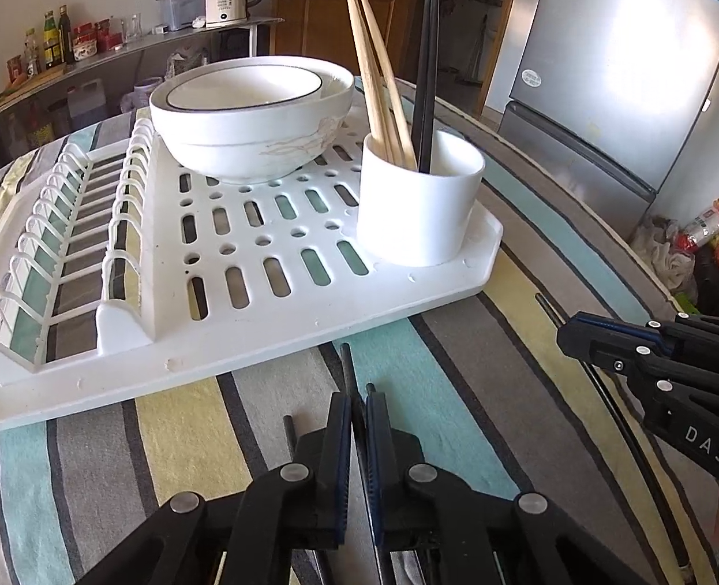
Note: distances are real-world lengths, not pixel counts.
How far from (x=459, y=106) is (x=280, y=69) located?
9.467 ft

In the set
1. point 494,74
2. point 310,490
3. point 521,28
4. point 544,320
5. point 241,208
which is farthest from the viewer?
point 494,74

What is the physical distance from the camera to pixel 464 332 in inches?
7.54

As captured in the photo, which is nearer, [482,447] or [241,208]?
[482,447]

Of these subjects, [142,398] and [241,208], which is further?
[241,208]

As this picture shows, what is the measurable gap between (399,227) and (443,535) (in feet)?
0.51

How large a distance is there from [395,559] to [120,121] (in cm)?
51.8

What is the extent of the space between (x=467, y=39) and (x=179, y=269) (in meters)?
3.90

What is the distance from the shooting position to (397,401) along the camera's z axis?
16.0 cm

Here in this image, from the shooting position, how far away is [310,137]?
21.6 cm

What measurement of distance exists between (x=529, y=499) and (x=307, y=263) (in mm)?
169

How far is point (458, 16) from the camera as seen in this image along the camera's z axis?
2.59m

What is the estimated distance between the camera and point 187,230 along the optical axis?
218 millimetres

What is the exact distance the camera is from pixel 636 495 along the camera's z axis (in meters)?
0.13

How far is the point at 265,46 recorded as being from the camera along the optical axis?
1138mm

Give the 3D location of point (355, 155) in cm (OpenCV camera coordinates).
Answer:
(-0.4, -12.0, 29.6)

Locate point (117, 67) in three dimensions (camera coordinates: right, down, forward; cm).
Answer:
(-99.0, -94.3, 98.4)

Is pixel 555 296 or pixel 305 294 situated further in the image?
pixel 555 296

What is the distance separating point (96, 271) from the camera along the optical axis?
182 mm

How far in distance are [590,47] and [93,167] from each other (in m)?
1.00

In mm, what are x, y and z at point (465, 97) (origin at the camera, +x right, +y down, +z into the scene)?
(986, -1830, 2860)

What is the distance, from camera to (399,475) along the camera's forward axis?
7.8cm

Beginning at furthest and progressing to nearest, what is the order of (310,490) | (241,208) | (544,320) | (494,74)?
(494,74) → (241,208) → (544,320) → (310,490)
